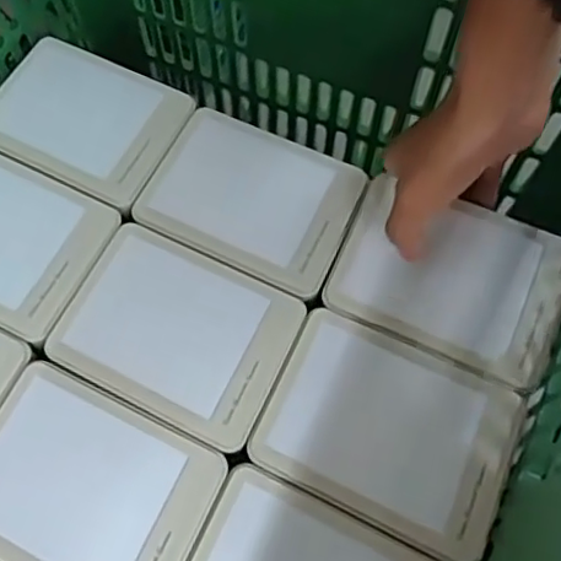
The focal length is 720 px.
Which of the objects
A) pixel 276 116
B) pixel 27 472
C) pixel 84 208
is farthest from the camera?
pixel 276 116

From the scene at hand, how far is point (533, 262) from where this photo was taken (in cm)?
45.9

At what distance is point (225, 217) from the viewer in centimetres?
48.2

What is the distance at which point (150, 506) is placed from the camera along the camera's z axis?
41.9 cm

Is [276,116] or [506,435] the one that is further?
[276,116]

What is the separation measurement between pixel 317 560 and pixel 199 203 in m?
0.229

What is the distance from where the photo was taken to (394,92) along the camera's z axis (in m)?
0.545

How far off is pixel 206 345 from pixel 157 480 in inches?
3.24

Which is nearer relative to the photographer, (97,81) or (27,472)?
(27,472)

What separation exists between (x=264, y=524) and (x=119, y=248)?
19.3cm

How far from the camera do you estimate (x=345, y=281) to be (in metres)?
0.466

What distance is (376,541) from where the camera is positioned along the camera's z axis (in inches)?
16.16

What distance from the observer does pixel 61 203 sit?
481mm

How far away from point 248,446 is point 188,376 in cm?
5.5

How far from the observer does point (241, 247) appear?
1.557 feet

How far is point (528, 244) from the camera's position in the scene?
460mm

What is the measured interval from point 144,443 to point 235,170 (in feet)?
0.616

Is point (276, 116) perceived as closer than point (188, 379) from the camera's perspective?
No

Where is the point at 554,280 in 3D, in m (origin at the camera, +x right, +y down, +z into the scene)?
(0.168, -0.002, 0.450)

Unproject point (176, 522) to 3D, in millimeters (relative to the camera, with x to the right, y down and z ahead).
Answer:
(-59, 133, 417)

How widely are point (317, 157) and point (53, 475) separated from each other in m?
0.263

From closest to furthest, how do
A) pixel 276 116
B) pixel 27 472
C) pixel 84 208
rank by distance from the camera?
pixel 27 472 < pixel 84 208 < pixel 276 116

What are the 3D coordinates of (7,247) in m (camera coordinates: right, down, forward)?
(-0.182, -0.023, 0.470)
